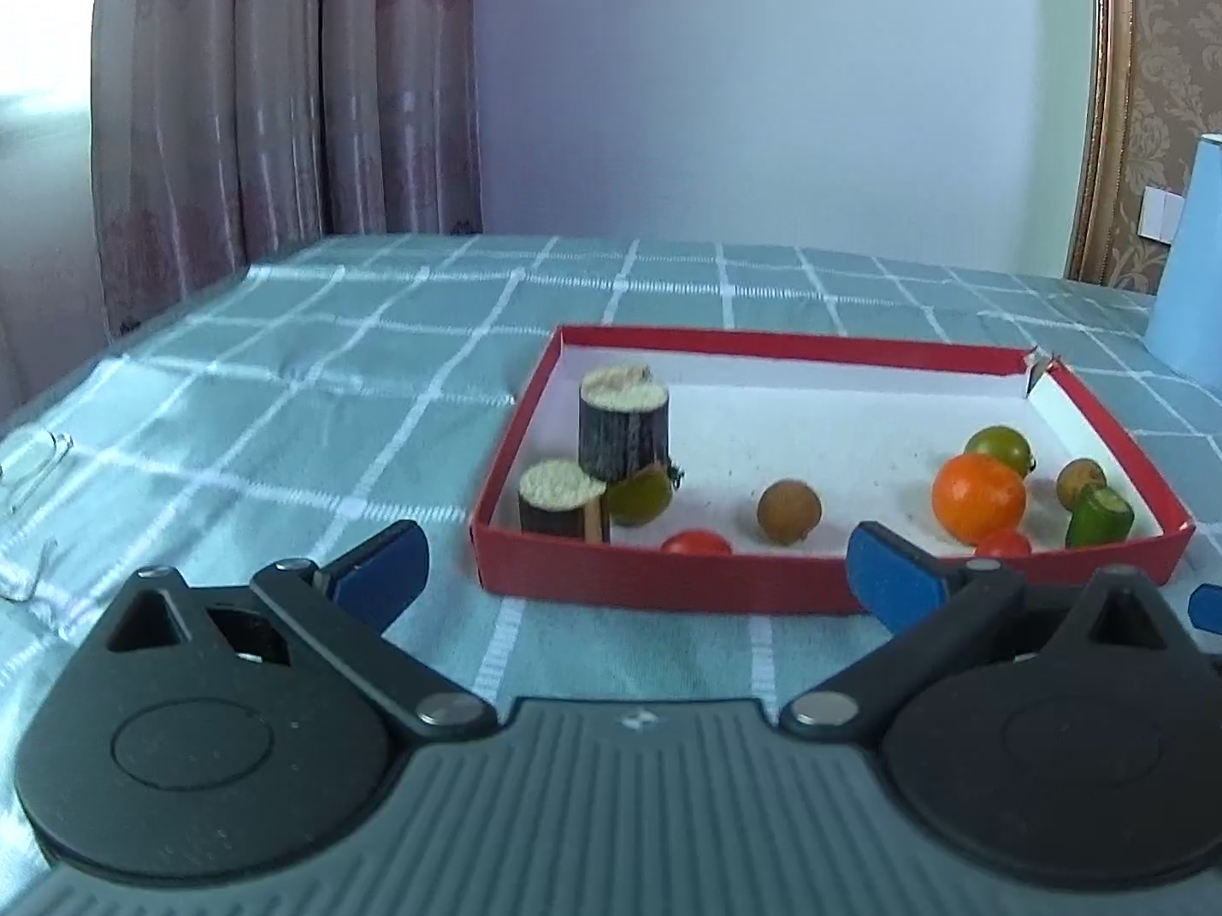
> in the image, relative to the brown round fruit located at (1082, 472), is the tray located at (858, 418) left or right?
Left
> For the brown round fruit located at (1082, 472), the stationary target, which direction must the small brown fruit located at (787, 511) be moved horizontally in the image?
Right
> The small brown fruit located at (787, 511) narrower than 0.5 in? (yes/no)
No
